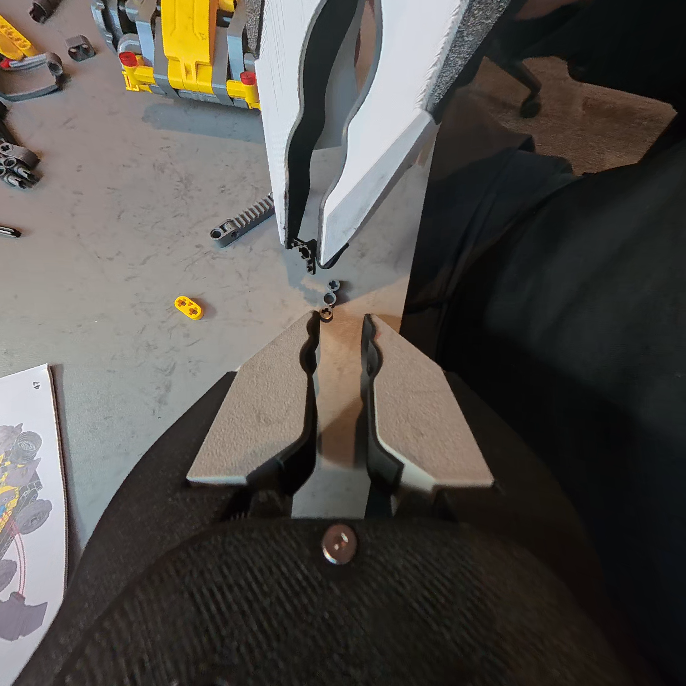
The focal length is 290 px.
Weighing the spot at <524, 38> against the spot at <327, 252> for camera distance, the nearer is the spot at <327, 252>.
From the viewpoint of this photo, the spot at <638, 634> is 4.8 inches away.
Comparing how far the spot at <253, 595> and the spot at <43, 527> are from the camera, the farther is the spot at <43, 527>.
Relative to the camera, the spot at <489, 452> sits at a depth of 2.7 inches.
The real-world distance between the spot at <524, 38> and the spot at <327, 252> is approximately 6.5 inches.
